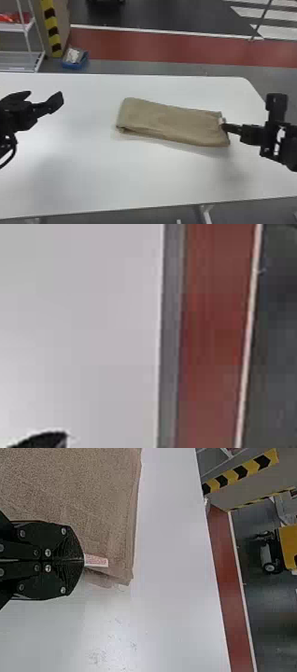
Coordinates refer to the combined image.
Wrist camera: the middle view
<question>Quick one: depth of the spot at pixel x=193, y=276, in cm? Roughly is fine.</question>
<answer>Somewhere near 243 centimeters.</answer>
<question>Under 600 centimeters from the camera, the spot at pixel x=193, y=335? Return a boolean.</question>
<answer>true</answer>
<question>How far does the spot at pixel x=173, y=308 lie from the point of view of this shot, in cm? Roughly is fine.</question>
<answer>Maybe 232 centimeters.</answer>
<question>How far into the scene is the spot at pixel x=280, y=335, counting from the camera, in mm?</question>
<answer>Around 3870 millimeters.</answer>
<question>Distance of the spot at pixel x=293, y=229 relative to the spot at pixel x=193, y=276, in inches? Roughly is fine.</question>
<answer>~63 inches</answer>
